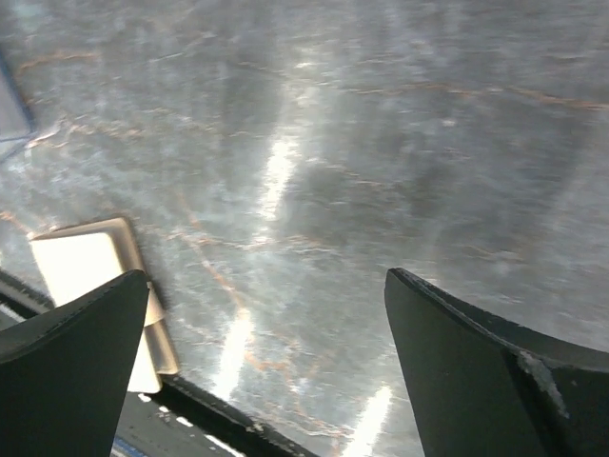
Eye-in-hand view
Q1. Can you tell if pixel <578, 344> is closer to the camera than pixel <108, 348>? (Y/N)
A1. N

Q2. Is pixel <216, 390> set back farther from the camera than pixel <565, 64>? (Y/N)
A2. Y

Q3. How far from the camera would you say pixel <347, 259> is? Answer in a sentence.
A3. Along the camera's viewing axis, pixel <347, 259> is 193 mm out.

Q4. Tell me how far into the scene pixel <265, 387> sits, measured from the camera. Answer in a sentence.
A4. From the lens, pixel <265, 387> is about 234 mm away.

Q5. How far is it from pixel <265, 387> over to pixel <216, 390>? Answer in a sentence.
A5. Pixel <265, 387> and pixel <216, 390> sit about 36 mm from each other.

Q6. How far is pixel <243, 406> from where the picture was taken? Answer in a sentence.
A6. The range from the camera to pixel <243, 406> is 245 mm.

